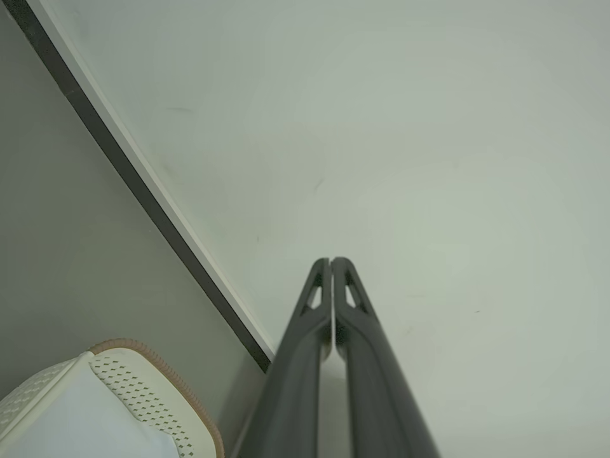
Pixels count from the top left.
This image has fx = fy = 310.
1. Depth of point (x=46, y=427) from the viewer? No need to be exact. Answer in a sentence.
From the viewpoint of this photo, point (x=46, y=427) is 14 in away.
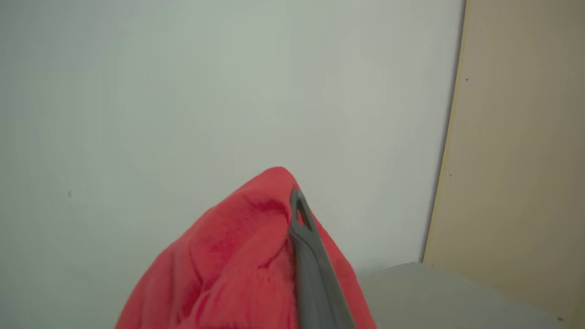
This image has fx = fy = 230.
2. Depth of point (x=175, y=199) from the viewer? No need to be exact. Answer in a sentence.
From the viewpoint of this photo, point (x=175, y=199) is 19 in away.
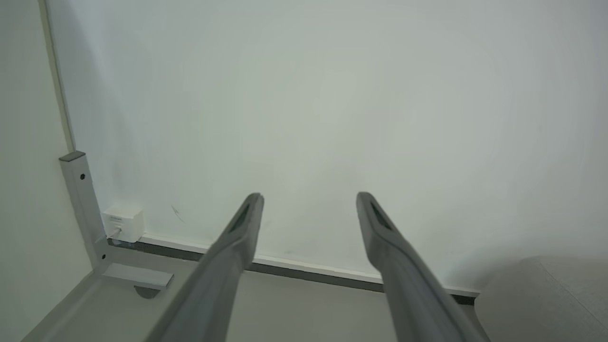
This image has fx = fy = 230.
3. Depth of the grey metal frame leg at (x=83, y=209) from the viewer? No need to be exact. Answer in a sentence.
From the viewpoint of this photo, the grey metal frame leg at (x=83, y=209) is 19 in away.
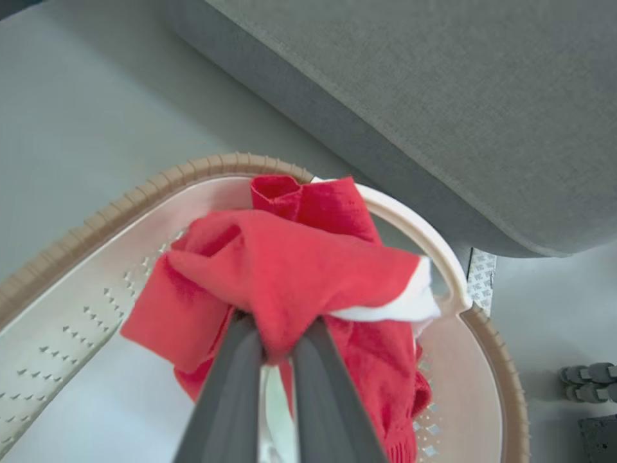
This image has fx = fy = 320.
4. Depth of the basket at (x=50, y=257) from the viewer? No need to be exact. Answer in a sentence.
From the viewpoint of this photo, the basket at (x=50, y=257) is 4 in away.
